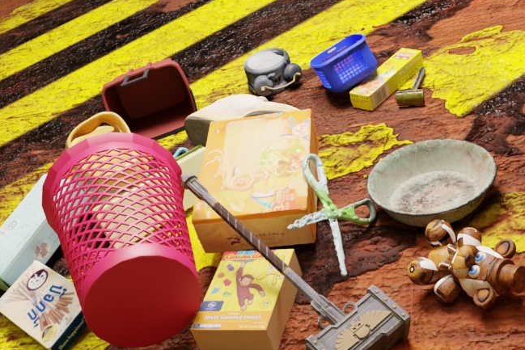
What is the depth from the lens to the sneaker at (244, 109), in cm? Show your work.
Edge pixels: (193, 145), (295, 106)
True span parallel to the image plane ≈ 16.8 cm
Span in the image = √((295 - 193)² + (145 - 106)²) = 109 px
Focal length ≈ 740 px
Depth = focal length × true span / span in the image = 740 × 16.8 / 109 = 114.1 cm
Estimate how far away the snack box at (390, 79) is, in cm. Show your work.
Edge pixels: (353, 106), (421, 51)
True span parallel to the image plane ≈ 14.0 cm
Span in the image = √((421 - 353)² + (106 - 51)²) = 87 px
Depth = focal length × true span / span in the image = 740 × 14.0 / 87 = 119.1 cm
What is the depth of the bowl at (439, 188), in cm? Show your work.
Edge pixels: (367, 191), (496, 170)
True span parallel to the image plane ≈ 16.2 cm
Span in the image = √((496 - 367)² + (191 - 170)²) = 131 px
Depth = focal length × true span / span in the image = 740 × 16.2 / 131 = 91.5 cm
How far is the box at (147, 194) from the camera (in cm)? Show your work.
Edge pixels: (144, 139), (143, 242)
True span parallel to the image plane ≈ 14.7 cm
Span in the image = √((144 - 143)² + (242 - 139)²) = 103 px
Depth = focal length × true span / span in the image = 740 × 14.7 / 103 = 105.6 cm
